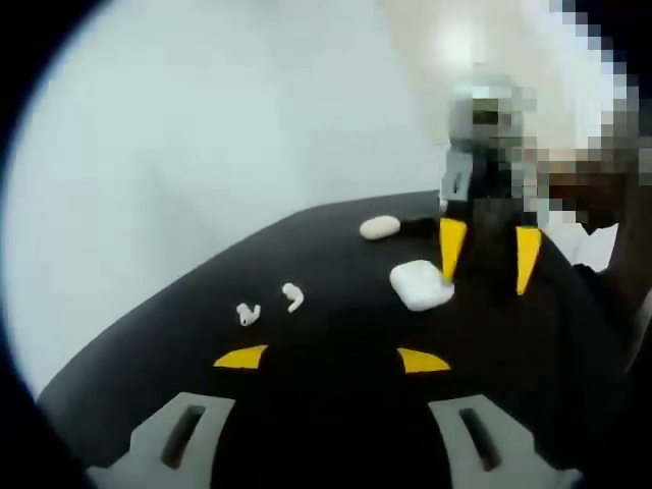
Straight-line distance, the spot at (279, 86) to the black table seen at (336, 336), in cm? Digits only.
87.9
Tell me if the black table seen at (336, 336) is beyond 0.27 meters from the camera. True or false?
false
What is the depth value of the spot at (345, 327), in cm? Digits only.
16.0
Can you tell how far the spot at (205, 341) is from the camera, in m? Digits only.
0.175
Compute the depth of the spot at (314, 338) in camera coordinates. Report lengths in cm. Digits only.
15.6
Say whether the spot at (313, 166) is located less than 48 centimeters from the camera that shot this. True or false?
false
